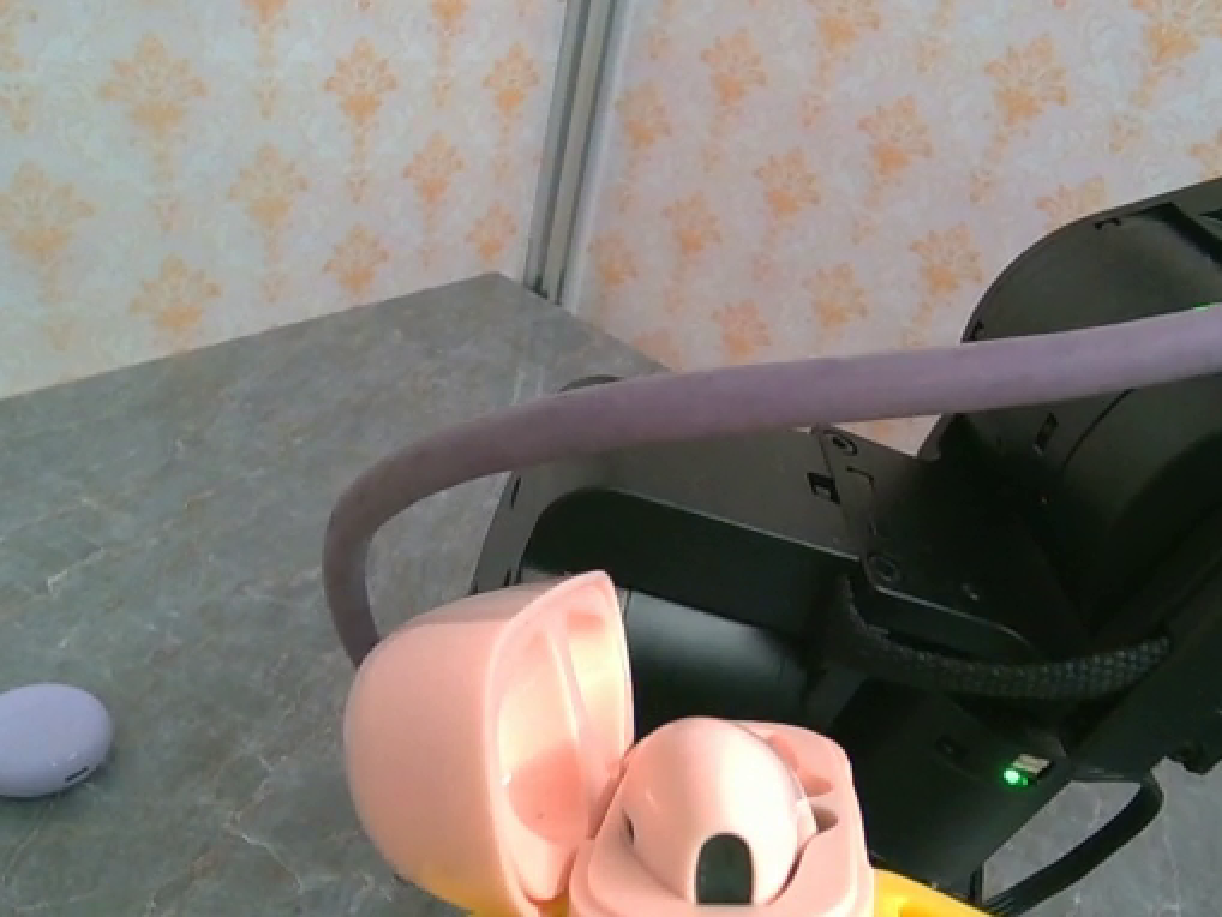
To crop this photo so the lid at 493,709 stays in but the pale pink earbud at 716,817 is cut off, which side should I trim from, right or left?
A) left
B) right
B) right
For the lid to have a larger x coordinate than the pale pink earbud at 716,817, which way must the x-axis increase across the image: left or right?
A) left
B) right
A) left
